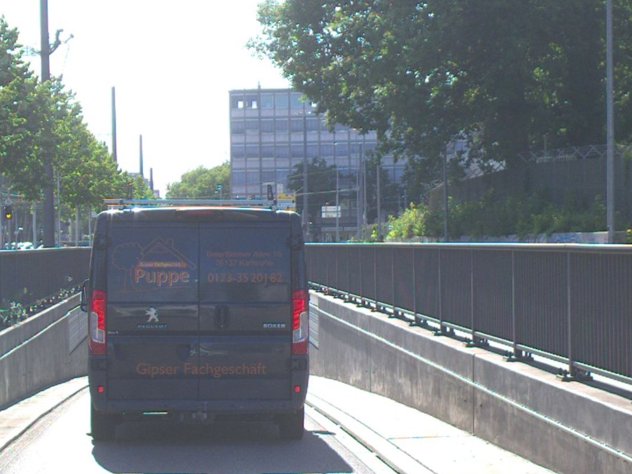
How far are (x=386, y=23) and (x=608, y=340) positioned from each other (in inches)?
2351

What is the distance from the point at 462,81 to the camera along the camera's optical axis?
7482cm

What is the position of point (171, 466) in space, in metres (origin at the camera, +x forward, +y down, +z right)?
(16.54, 1.87, -1.19)

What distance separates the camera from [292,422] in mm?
18209

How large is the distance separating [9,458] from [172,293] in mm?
2131

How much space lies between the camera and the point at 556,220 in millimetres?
55764

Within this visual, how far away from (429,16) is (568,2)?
6333 millimetres

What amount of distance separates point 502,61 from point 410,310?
43913 millimetres

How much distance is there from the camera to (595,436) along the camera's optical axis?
13843 millimetres

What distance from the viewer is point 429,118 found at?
227ft

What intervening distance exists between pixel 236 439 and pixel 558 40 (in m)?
48.5

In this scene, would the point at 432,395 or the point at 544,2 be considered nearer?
the point at 432,395

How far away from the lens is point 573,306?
1573cm

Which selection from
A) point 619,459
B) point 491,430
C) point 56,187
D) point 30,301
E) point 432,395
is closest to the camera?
point 619,459

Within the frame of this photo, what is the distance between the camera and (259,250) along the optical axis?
17.9 metres

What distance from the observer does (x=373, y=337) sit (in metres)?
30.9

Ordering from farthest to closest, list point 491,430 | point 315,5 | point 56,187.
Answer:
point 315,5 → point 56,187 → point 491,430

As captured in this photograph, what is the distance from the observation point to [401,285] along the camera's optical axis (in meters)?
28.9

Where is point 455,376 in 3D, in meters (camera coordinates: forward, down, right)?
(21.18, 1.45, 1.46)

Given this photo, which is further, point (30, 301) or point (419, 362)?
point (30, 301)

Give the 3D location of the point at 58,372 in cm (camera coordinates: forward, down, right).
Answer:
(3108, 208, -397)

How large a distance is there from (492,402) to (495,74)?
5476 cm

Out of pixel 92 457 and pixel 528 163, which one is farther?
pixel 528 163
